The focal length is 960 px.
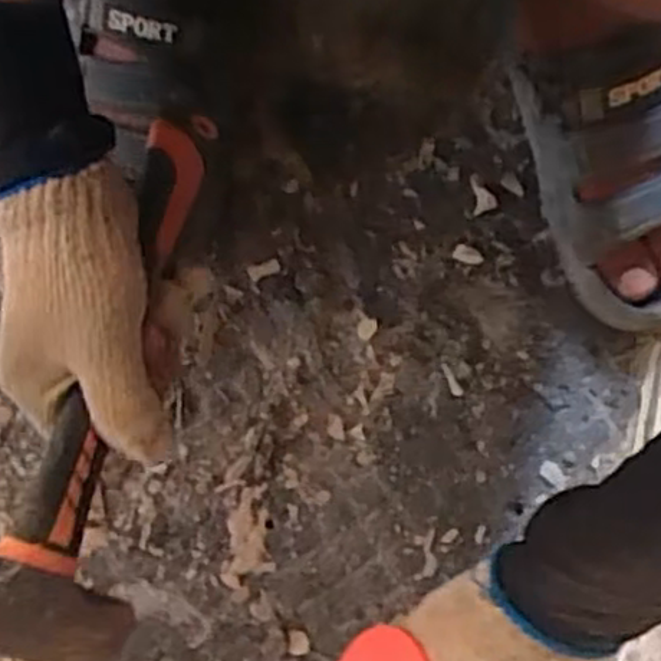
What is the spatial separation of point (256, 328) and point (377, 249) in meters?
0.09

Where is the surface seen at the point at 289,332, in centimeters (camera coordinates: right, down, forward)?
(-2.5, 0.2, 58.7)

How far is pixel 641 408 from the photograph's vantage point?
1.921ft

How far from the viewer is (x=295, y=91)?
63.3 cm

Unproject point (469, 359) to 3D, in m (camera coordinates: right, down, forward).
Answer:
(0.083, 0.018, 0.587)

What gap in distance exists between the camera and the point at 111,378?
1.355ft

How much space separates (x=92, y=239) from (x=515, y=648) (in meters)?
0.25

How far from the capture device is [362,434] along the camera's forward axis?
57.5 cm

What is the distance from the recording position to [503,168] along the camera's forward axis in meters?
0.62

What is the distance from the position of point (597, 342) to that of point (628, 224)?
0.264 feet

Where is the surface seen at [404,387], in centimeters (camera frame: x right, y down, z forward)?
(4.4, 3.5, 58.4)

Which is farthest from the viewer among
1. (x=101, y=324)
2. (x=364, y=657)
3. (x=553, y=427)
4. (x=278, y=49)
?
(x=278, y=49)

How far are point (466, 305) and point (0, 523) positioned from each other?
1.012 ft

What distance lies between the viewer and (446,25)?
0.67 meters

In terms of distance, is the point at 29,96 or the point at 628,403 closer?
the point at 29,96

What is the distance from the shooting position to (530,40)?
56.7 cm

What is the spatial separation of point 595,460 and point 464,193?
183 mm

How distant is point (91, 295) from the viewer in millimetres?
411

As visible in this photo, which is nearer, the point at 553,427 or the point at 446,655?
the point at 446,655

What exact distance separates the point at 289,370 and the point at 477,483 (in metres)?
0.13

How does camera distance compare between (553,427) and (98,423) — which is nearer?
(98,423)

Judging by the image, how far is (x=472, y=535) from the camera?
1.852 ft

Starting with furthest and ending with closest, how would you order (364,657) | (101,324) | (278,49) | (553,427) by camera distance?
(278,49)
(553,427)
(364,657)
(101,324)
